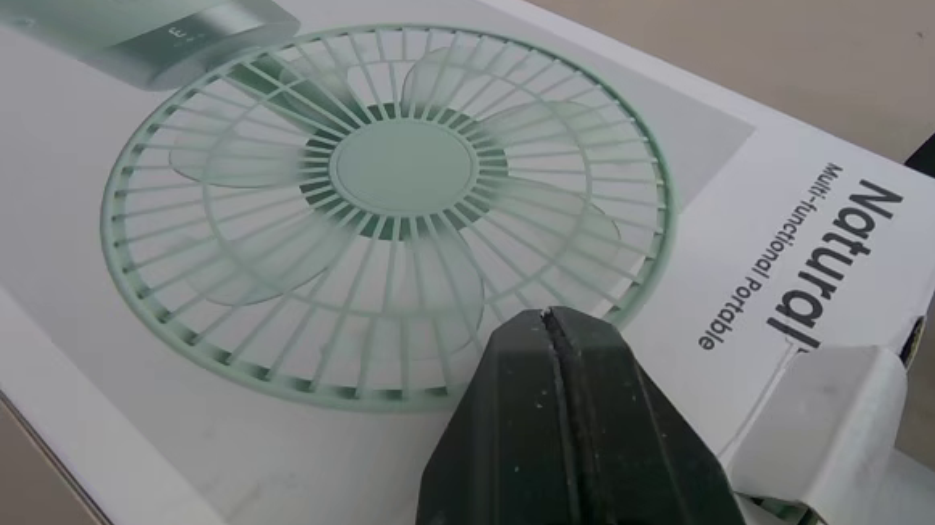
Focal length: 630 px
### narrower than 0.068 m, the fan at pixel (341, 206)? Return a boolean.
False

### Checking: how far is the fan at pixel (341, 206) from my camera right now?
~0.124 m

